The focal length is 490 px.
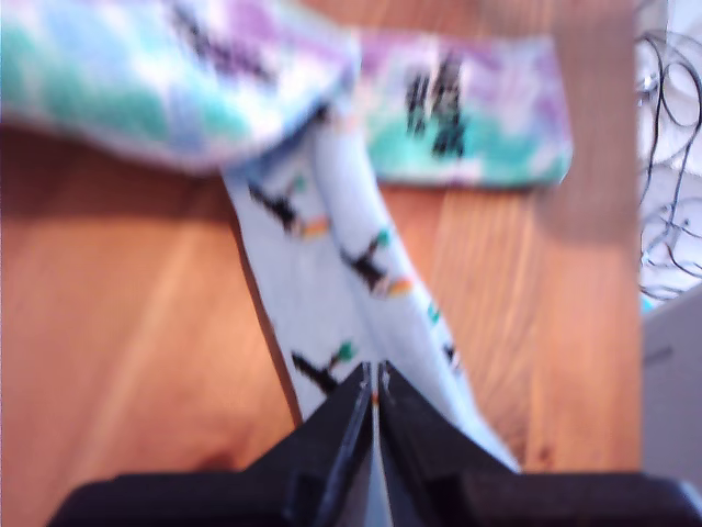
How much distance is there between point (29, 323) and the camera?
168 millimetres

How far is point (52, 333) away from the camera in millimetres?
168

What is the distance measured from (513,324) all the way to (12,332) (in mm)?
178

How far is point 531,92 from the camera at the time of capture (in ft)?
0.72

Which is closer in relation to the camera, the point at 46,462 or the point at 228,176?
the point at 46,462

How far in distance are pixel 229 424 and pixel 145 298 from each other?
0.178ft

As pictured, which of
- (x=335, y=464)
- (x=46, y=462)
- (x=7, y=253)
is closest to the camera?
(x=335, y=464)

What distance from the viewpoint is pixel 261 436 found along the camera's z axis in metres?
0.16

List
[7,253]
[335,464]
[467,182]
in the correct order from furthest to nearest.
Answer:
[467,182], [7,253], [335,464]

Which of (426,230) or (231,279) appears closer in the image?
(231,279)

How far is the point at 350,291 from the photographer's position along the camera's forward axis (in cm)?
17.1

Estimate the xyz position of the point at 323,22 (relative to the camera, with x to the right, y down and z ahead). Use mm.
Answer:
(-17, -120, 243)

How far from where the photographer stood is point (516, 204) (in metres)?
0.21

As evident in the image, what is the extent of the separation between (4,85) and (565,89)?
0.758 feet

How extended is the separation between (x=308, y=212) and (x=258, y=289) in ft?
0.11

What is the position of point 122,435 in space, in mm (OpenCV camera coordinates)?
(-75, 53, 158)

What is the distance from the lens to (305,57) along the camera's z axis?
194mm

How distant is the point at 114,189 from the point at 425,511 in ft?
0.56

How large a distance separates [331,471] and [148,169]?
15.9 centimetres

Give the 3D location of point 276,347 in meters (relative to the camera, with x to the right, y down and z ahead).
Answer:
(-0.029, 0.028, 0.176)

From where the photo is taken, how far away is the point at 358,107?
213 mm

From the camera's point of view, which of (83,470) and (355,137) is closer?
(83,470)

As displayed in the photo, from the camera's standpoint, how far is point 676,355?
20.0cm
